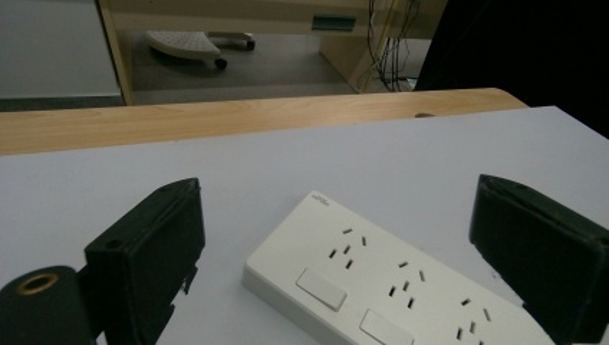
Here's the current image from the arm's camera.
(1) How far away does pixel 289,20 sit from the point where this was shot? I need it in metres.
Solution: 1.338
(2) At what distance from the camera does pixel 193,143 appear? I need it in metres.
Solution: 0.303
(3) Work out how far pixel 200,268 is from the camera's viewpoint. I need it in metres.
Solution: 0.212
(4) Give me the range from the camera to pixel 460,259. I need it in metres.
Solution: 0.255
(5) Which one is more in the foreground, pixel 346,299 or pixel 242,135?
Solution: pixel 346,299
